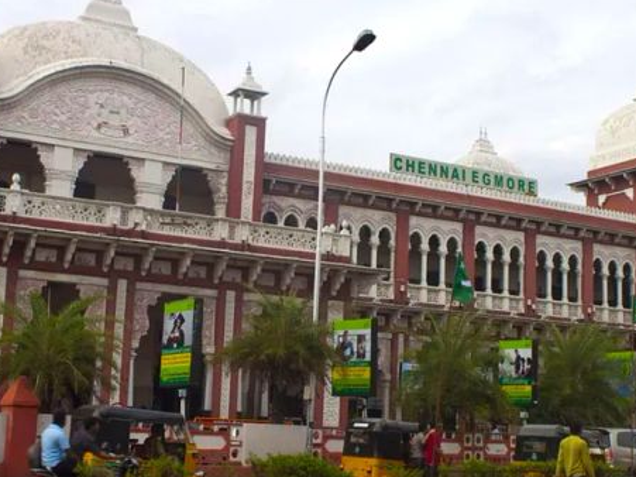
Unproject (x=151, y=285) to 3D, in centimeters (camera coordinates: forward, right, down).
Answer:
(2947, -431, 122)

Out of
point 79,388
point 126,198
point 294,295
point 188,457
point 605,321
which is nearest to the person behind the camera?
point 188,457

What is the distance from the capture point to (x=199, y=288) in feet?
98.6

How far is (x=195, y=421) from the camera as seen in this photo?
23.9 metres

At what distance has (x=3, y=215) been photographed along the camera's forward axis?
26965 millimetres

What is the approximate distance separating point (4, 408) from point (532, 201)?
86.7 feet

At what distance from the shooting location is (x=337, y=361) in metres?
25.9

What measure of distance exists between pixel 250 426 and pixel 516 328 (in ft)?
65.9

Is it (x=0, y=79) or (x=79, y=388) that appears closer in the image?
(x=79, y=388)

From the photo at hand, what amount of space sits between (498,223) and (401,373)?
9052 millimetres

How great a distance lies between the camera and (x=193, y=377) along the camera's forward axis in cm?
2345

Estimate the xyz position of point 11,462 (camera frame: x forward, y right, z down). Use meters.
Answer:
(20.76, -5.59, 4.08)

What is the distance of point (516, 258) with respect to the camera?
4259 centimetres

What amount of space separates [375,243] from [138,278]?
11.7 m

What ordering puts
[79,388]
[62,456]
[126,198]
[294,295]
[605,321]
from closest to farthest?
[62,456] → [79,388] → [294,295] → [126,198] → [605,321]

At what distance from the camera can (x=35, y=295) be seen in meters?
25.0

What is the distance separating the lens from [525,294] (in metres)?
42.4

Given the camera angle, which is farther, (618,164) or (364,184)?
(618,164)

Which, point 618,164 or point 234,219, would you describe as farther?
point 618,164

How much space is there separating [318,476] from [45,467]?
329 cm

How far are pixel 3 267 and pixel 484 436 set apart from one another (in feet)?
40.0

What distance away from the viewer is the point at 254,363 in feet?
87.4

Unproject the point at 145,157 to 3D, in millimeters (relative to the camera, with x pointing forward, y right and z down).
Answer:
(32690, -4951, -2333)
